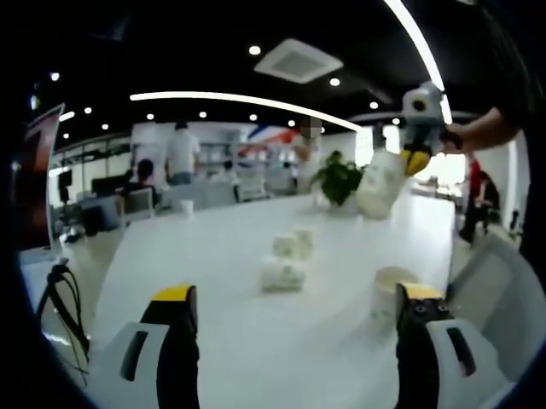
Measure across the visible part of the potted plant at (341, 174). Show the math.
True size ≈ 22.3 cm
Endpoints: (327, 198), (349, 162)
Size in pixels = sqrt((349 - 327)^2 + (198 - 162)^2) = 42 px
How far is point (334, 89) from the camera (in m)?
3.42
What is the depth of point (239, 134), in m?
5.16
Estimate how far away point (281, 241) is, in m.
0.41
